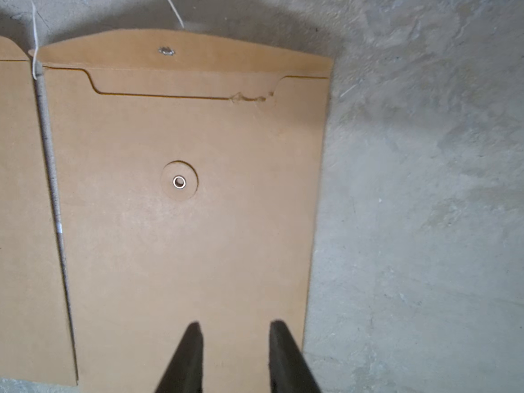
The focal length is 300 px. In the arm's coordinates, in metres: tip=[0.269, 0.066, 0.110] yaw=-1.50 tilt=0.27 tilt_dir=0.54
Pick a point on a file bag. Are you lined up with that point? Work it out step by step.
File bag: at (178, 225)
Spot straight below the gripper: (255, 214)
Error right in the image ≈ -0.052 m
Error up in the image ≈ -0.010 m
Image right, in the arm's axes = (cos(yaw), sin(yaw)) = (cos(-1.50), sin(-1.50)) = (0.071, -0.997)
Image up, in the arm's axes = (-sin(yaw), cos(yaw)) = (0.997, 0.071)
Move = error right × image right + error up × image up = -0.052 × (0.071, -0.997) + (-0.010) × (0.997, 0.071) = (-0.014, 0.051) m
Target = tip + move = (0.269, 0.066) + (-0.014, 0.051) = (0.255, 0.117) m
Distance to move = √((-0.014)² + 0.051²) = 0.053 m
Lined up (within 0.02 m)? 0.053 ≥ 0.02, so no
